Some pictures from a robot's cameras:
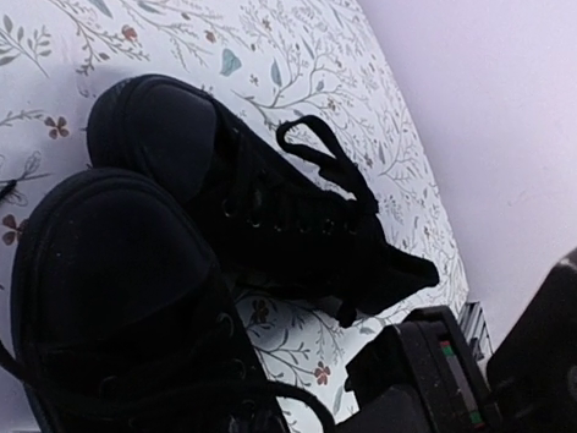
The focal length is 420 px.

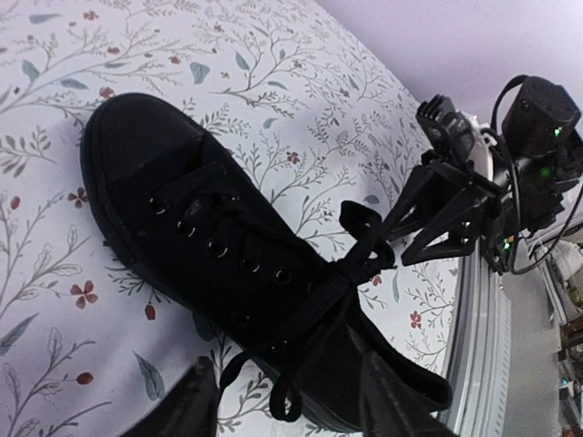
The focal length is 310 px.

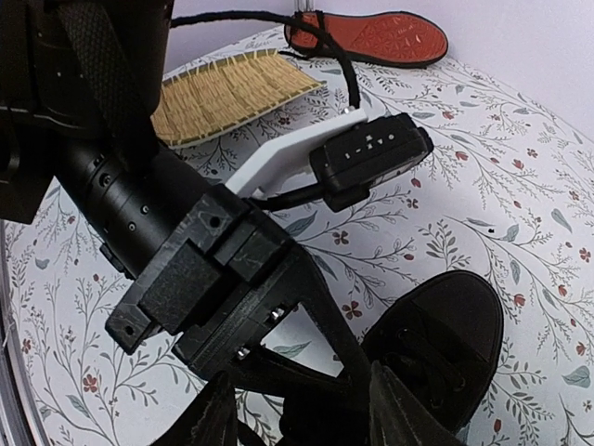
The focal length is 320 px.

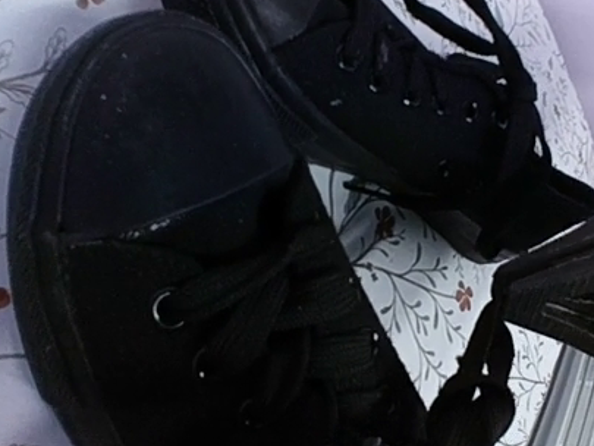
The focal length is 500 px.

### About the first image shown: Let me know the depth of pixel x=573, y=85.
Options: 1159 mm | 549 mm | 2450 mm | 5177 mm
549 mm

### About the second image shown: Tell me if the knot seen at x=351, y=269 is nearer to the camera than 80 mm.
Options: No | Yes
No

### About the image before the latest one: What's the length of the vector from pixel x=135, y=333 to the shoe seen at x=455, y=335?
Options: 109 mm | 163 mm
163 mm

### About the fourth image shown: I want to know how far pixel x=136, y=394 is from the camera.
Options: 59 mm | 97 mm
97 mm

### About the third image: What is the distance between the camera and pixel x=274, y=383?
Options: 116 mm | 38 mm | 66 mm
116 mm

